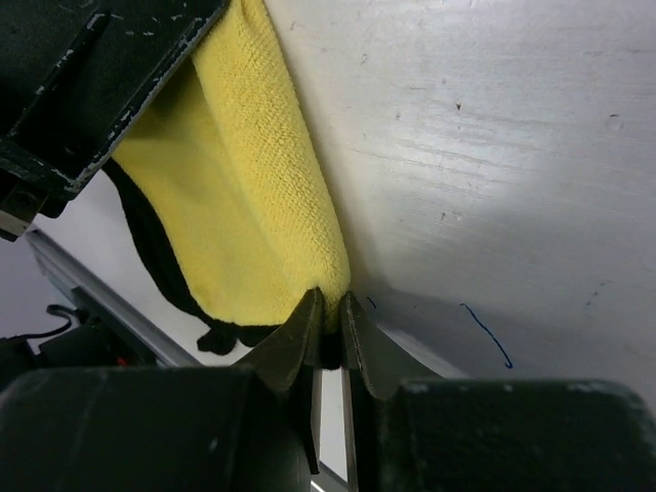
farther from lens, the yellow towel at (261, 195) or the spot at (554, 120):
yellow towel at (261, 195)
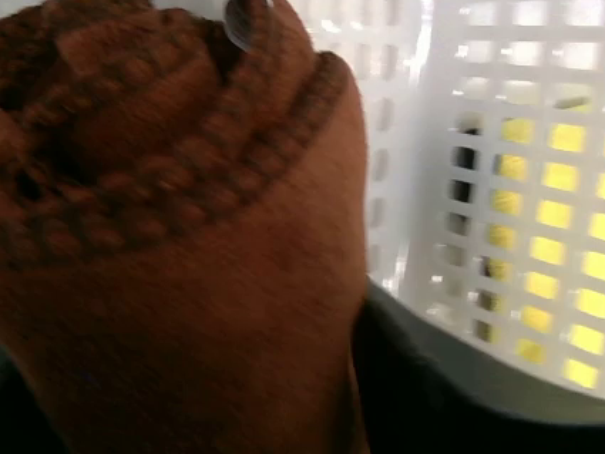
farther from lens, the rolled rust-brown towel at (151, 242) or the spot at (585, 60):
spot at (585, 60)
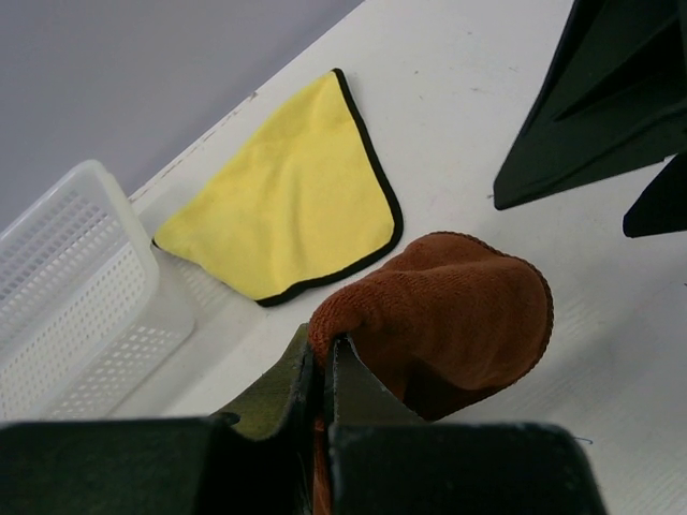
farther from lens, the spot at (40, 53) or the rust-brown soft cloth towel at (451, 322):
spot at (40, 53)
